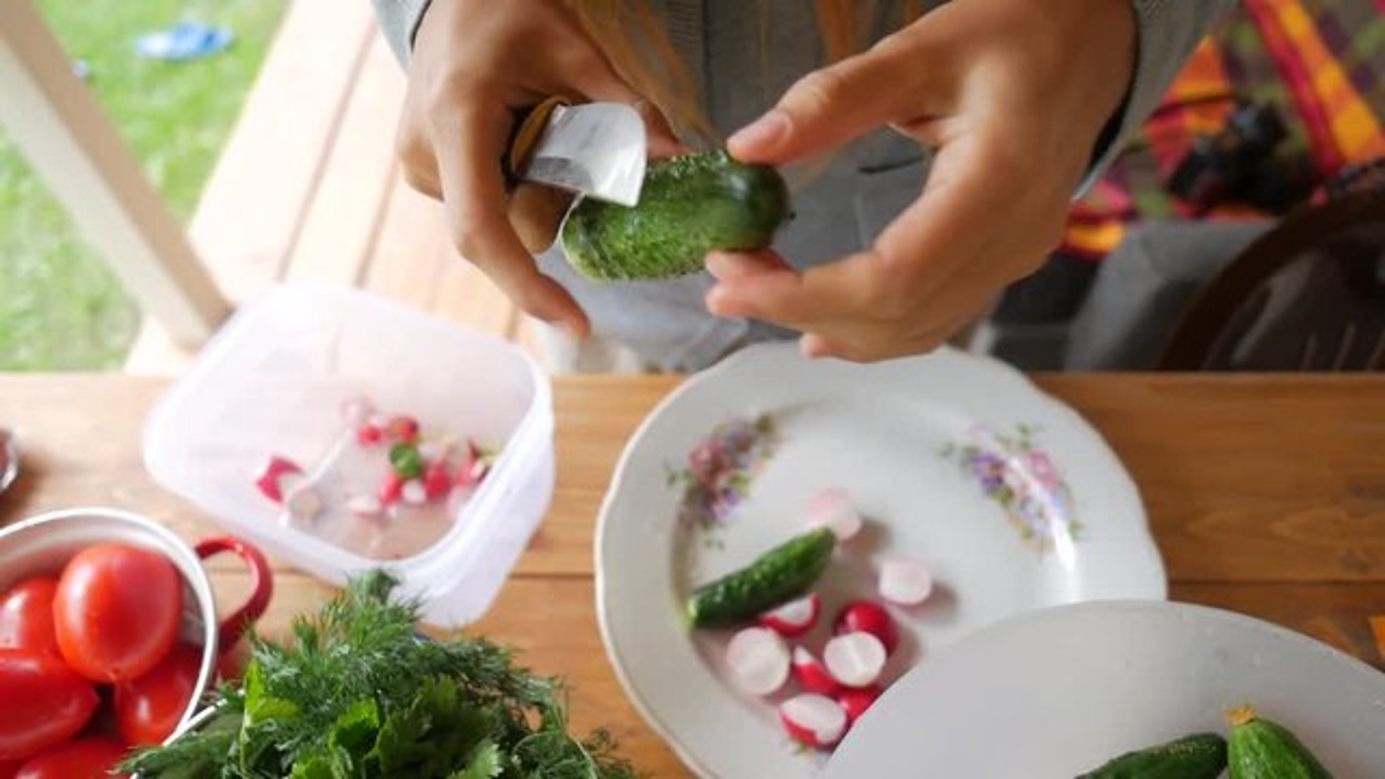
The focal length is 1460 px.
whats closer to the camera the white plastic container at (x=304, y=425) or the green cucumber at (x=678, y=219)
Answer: That's the green cucumber.
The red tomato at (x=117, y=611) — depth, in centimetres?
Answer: Estimated at 53.2 cm.
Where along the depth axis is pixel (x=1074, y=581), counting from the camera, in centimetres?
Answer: 63.3 cm from the camera.
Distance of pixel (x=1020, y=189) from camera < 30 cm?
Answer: No
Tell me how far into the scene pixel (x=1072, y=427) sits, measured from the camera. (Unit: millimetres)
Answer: I'd estimate 665 mm.
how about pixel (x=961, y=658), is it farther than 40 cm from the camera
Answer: Yes
